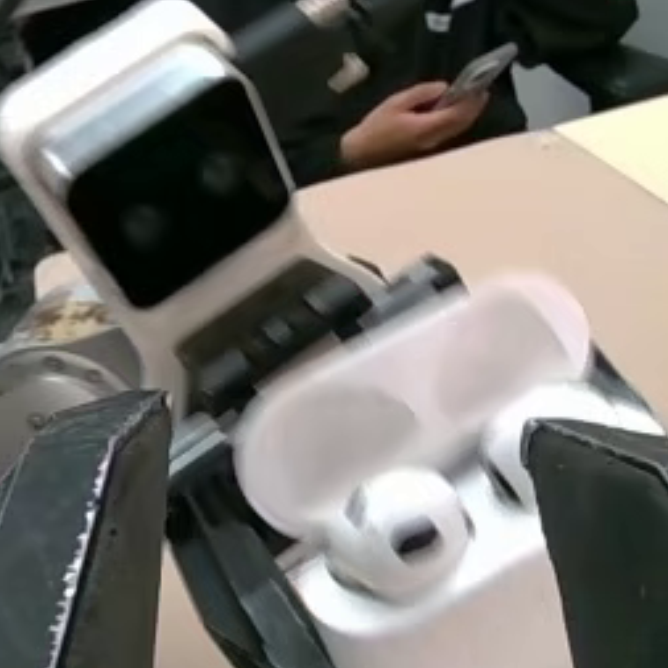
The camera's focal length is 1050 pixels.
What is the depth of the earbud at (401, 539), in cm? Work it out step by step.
Real span ≈ 1.6 cm
Endpoints: (355, 492), (442, 580)
Span in the image = √((442 - 355)² + (580 - 492)²) = 124 px
Distance from the camera = focal length × real span / span in the image = 1050 × 1.6 / 124 = 13.5 cm
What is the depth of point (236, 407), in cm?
19.8
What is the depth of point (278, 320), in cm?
20.4
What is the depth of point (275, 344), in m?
0.197
